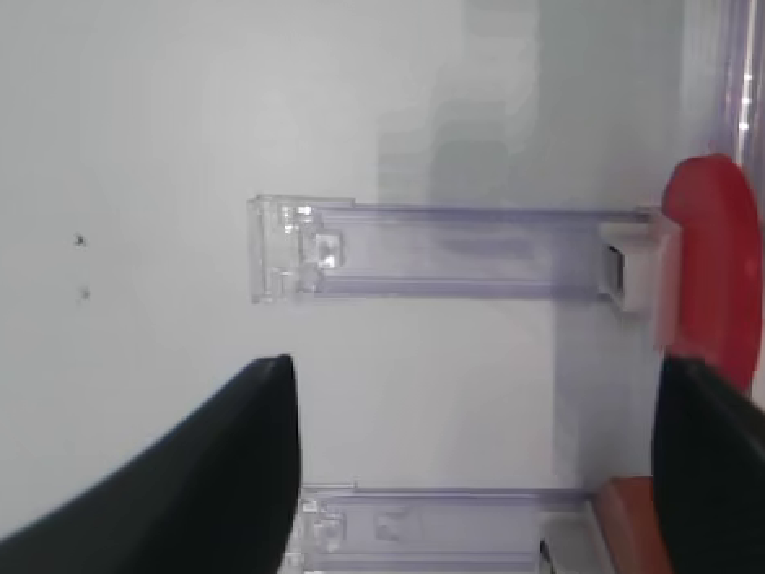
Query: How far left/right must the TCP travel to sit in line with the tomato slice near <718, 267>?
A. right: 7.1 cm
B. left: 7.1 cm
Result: A
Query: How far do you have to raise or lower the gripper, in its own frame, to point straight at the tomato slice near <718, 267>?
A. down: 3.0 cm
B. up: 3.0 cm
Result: A
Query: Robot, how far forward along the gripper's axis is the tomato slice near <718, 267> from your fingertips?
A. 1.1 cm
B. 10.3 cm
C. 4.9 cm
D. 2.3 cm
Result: B
